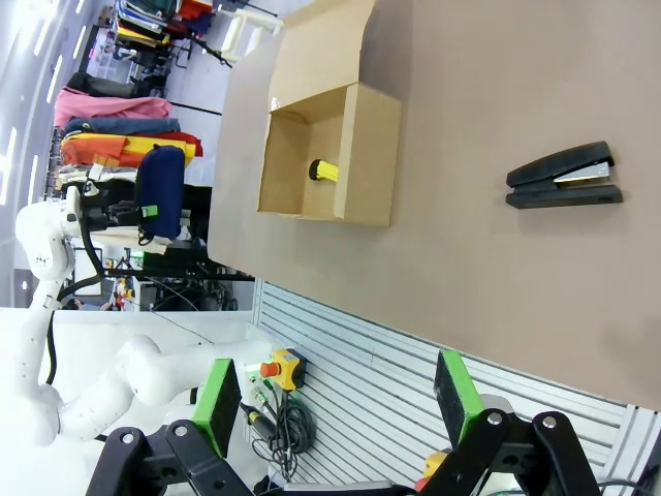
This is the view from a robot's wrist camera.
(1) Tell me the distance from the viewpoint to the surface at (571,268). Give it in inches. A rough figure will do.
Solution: 12 inches
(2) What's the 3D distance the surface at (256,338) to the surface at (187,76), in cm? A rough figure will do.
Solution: 537 centimetres
